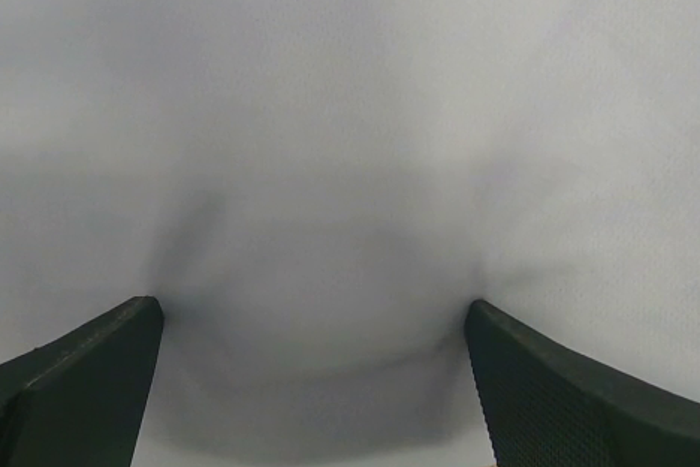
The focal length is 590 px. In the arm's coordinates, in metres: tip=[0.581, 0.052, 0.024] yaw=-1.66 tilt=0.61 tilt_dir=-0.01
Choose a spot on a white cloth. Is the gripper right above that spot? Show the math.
White cloth: pixel (317, 114)
Going straight down, the gripper lands at: (309, 308)
Error right in the image ≈ 0.002 m
Error up in the image ≈ 0.048 m
Image right, in the arm's axes = (cos(yaw), sin(yaw)) = (cos(-1.66), sin(-1.66)) = (-0.089, -0.996)
Image up, in the arm's axes = (-sin(yaw), cos(yaw)) = (0.996, -0.089)
Move = error right * image right + error up * image up = 0.002 * (-0.089, -0.996) + 0.048 * (0.996, -0.089) = (0.048, -0.006) m
New position = tip + move = (0.581, 0.052) + (0.048, -0.006) = (0.629, 0.046) m
Distance to move = sqrt(0.048^2 + (-0.006)^2) = 0.048 m
Lined up (within 0.02 m)? 0.048 >= 0.02, so no
